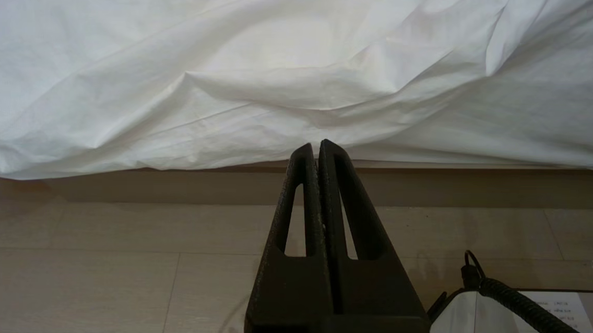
[request] How far does pixel column 110, row 15 lie from the point of view of this shot?
[A] 36.0 cm
[B] 5.4 cm
[C] 19.2 cm
[D] 10.2 cm
[reply] A
[request] please estimate depth for pixel column 222, row 186
[A] 28.0 cm
[B] 49.5 cm
[C] 87.5 cm
[reply] C
[request] Taking 40 cm as the threshold, is pixel column 477, row 224 beyond it from the camera?
[A] Yes
[B] No
[reply] A
[request] Is pixel column 453, row 190 nearer the camera than pixel column 146, row 315, or is it the reverse?
[A] pixel column 453, row 190
[B] pixel column 146, row 315
[reply] B
